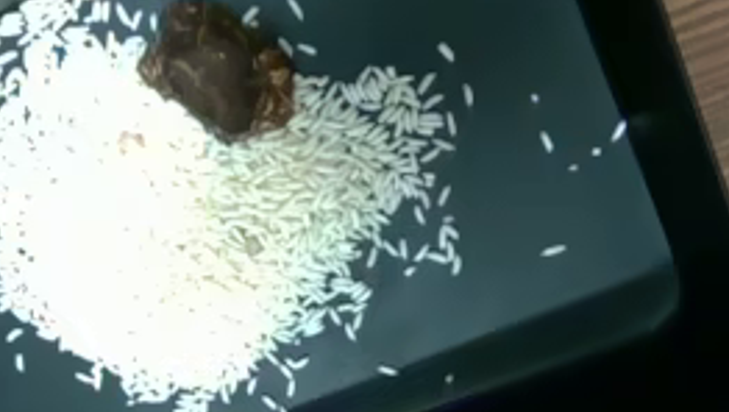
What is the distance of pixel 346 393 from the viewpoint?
0.949 feet

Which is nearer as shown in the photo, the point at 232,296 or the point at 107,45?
the point at 107,45

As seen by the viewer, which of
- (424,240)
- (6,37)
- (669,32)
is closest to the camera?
(669,32)

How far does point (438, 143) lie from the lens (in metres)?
0.260

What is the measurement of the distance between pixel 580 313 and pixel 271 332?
93 millimetres

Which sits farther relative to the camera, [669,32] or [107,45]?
[107,45]

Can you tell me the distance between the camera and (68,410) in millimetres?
289

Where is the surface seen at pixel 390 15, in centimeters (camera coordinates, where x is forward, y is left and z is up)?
(24.7, -0.6, 5.1)

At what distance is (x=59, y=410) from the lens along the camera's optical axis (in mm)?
289

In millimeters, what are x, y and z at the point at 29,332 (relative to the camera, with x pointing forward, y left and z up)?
(278, 108, -41)

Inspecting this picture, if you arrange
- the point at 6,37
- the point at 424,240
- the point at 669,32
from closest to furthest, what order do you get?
the point at 669,32
the point at 6,37
the point at 424,240

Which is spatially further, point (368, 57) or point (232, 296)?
point (232, 296)

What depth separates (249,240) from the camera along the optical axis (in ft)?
0.879

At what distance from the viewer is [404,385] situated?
0.289 m

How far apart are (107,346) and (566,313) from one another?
0.468 feet

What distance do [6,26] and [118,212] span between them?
6.2cm

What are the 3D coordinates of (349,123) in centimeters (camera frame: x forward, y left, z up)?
(25.7, 0.5, 2.3)

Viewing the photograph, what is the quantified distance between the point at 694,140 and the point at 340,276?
10.3 centimetres

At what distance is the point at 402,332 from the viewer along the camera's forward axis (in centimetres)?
28.2

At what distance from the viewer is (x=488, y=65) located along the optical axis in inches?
9.96

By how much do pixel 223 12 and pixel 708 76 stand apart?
13.2 cm

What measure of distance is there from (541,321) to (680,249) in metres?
0.044

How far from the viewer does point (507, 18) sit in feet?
0.817
